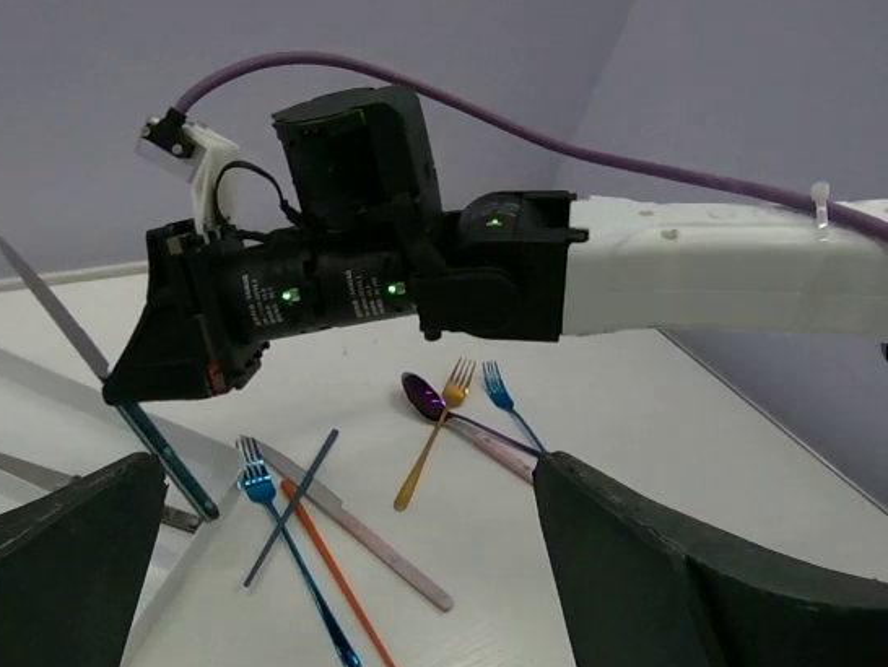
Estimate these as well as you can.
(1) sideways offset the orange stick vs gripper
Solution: left: 6.7 cm
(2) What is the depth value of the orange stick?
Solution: 54.8 cm
